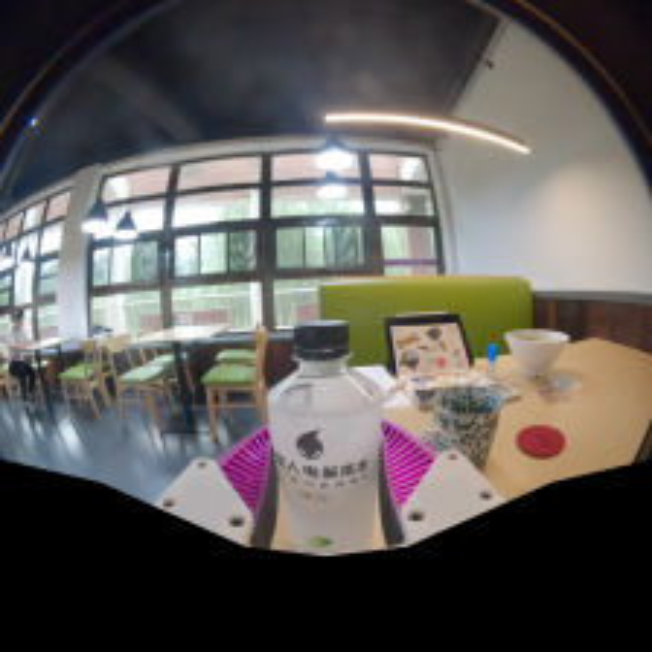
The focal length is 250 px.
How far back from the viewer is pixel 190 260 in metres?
2.84

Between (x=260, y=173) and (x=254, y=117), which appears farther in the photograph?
(x=260, y=173)

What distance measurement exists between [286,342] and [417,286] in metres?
1.91

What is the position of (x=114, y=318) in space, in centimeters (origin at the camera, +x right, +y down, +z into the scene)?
(-305.2, -8.4, 266.6)

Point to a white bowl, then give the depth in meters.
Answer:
[537, 353], 0.431 meters

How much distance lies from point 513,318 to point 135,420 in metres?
3.18

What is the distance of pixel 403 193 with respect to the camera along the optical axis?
303.7 cm

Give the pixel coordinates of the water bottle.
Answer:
[324,432]

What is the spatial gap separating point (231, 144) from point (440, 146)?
108.20 inches

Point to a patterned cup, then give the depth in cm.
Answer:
[467, 414], 22.0 cm

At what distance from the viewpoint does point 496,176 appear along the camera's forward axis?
1574mm

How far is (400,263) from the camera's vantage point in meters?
3.13

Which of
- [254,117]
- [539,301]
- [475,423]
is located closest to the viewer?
[475,423]

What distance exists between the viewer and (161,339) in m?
1.64

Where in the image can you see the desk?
(592, 394)

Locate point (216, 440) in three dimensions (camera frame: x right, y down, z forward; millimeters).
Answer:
(-862, 906, 1696)

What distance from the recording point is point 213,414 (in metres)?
1.77

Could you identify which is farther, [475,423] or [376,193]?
[376,193]

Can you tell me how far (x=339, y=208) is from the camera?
119.84 inches

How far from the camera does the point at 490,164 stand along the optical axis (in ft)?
5.21

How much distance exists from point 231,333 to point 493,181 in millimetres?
3349
